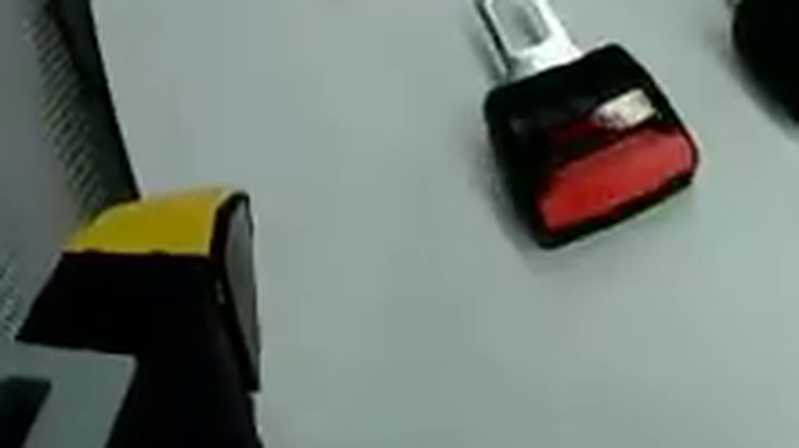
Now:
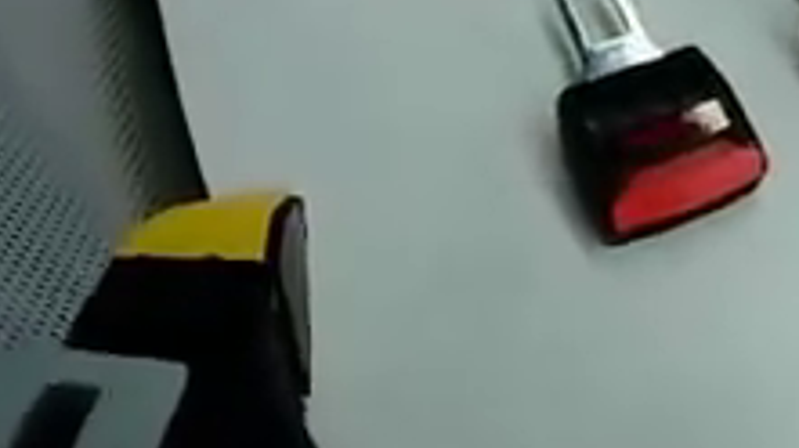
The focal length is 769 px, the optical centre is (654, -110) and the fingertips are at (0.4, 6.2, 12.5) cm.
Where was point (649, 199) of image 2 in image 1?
[579, 194]
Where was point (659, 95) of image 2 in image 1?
[583, 92]
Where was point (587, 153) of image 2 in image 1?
[515, 154]
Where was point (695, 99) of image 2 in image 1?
[618, 91]
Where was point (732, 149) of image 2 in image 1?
[658, 138]
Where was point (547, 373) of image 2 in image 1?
[492, 378]
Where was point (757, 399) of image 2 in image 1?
[707, 392]
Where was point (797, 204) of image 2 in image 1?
[731, 194]
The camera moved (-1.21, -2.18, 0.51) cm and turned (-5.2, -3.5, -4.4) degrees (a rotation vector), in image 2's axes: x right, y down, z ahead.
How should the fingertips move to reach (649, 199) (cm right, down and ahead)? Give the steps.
Match in image 1: (579, 194)
Lens distortion: large, but it mostly cancels out here
With the camera's turn undone = (579, 194) rotated by (5.2, 3.5, 4.4) degrees = (608, 110)
Shift in y = 110 - 199 = -89 px
Pixels from centre = 110 - (-110) = 220 px
Depth = (focal length * move down - pixels from centre * move ahead) / shift = (769 * (-2.18) - 220 * 0.51) / (-89) = (-1676.42 - 112.2) / (-89) = -1788.62 / (-89) = 20.1 cm
Right of the camera ~ -0.1 cm
Down from the camera ~ 8.6 cm
Offset = (right, down, depth) - fingertips = (-0.1, 8.6, 20.1) - (0.4, 6.2, 12.5) = (-0.5, 2.4, 7.6) cm
Would the fingertips close on that exact spot? no
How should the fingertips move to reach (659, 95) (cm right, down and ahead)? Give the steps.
Match in image 1: (583, 92)
Lens distortion: small
With the camera's turn undone = (583, 92) rotated by (5.2, 3.5, 4.4) degrees = (619, 14)
Shift in y = 14 - 95 = -81 px
Pixels from centre = 14 - (-110) = 124 px
Depth = (focal length * move down - pixels from centre * move ahead) / shift = (769 * (-2.18) - 124 * 0.51) / (-81) = (-1676.42 - 63.24) / (-81) = -1739.66 / (-81) = 21.5 cm
Right of the camera ~ 0.2 cm
Down from the camera ~ 5.9 cm
Offset = (right, down, depth) - fingertips = (0.2, 5.9, 21.5) - (0.4, 6.2, 12.5) = (-0.2, -0.3, 9.0) cm
Would the fingertips close on that exact spot? no
